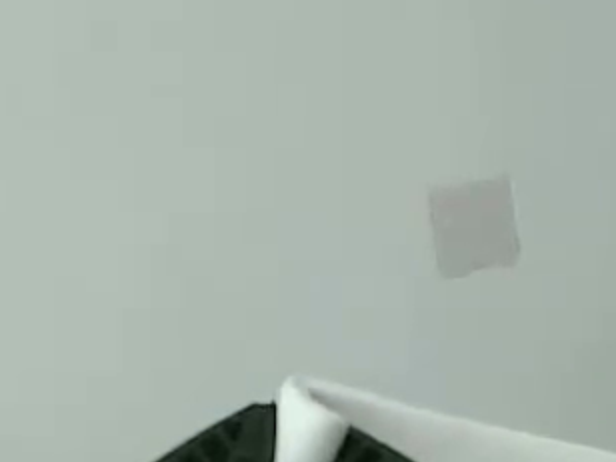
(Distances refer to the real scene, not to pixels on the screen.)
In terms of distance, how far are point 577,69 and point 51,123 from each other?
0.321m

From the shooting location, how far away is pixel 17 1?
19.76 inches

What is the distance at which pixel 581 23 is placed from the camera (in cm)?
57.0

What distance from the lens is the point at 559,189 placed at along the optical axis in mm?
576

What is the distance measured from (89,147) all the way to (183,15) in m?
0.091

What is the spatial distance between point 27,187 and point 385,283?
0.713 feet

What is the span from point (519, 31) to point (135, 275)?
0.277m

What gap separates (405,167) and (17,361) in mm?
255

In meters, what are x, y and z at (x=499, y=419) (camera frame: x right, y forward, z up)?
(0.125, 0.581, -0.123)

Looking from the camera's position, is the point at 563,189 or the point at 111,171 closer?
the point at 111,171

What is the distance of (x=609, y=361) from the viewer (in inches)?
23.43

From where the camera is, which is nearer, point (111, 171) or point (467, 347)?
point (111, 171)

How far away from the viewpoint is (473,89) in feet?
1.834

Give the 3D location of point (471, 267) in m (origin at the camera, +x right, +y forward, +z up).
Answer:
(0.103, 0.569, -0.023)

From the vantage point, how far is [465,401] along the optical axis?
576mm

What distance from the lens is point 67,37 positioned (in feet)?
1.669

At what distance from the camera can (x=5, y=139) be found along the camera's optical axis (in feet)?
1.664

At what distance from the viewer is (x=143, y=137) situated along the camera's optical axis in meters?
0.521

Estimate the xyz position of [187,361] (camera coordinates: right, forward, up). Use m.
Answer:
(-0.073, 0.540, -0.078)

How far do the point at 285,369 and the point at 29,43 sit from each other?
236 mm
